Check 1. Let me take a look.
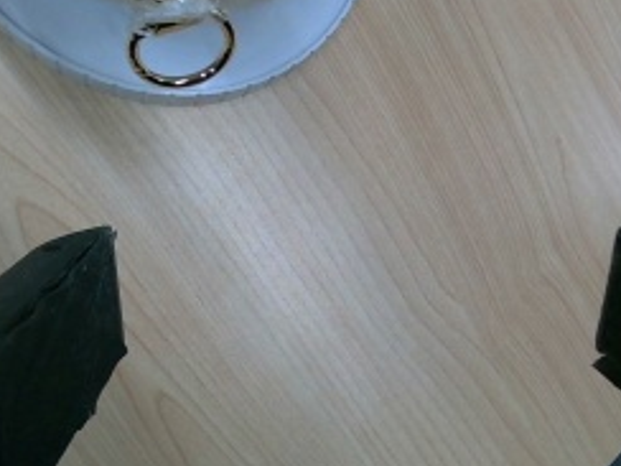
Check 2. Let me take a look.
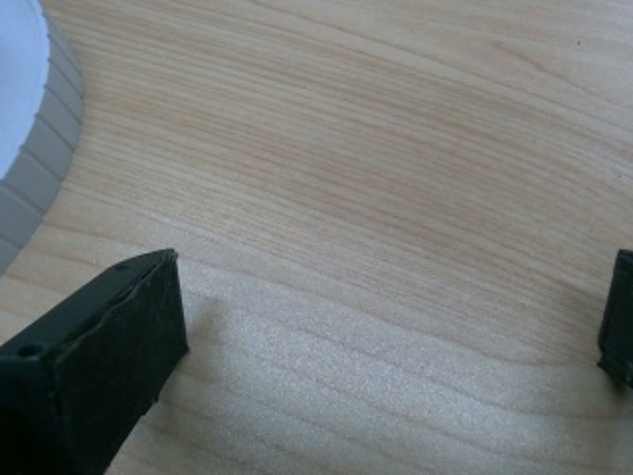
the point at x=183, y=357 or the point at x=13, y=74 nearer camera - The point at x=183, y=357
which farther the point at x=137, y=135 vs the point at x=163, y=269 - The point at x=137, y=135
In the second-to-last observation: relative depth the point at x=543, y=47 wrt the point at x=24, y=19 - 3.5 inches
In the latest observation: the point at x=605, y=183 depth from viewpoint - 4.2 inches
